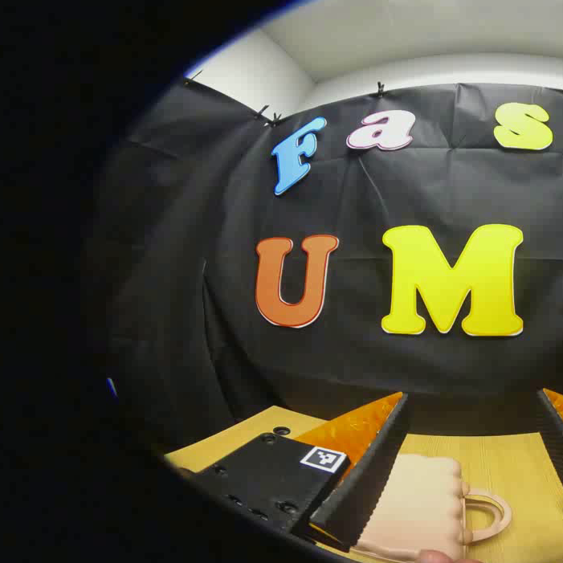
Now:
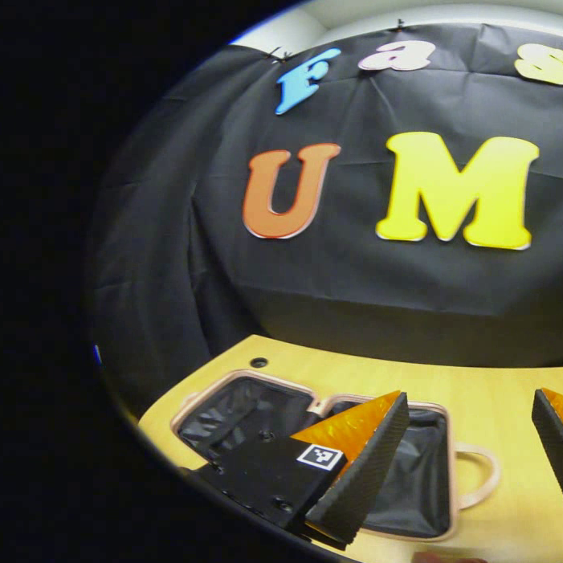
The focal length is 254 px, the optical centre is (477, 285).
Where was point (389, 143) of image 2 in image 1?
[383, 238]
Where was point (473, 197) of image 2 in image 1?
[466, 290]
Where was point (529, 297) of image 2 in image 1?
[528, 376]
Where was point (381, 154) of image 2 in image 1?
[377, 249]
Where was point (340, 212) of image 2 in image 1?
[346, 305]
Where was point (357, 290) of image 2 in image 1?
[369, 376]
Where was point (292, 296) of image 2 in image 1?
[309, 378]
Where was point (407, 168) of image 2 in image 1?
[403, 265]
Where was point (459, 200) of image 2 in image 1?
[454, 294]
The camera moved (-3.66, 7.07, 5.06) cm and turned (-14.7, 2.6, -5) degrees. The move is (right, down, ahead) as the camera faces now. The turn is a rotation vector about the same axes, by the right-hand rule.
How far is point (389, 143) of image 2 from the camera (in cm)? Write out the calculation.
Same point in image 1: (383, 238)
Lens distortion: too large to triangulate
Estimated depth ≈ 46.4 cm
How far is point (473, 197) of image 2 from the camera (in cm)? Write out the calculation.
Same point in image 1: (466, 290)
Lens distortion: too large to triangulate
Estimated depth ≈ 50.6 cm
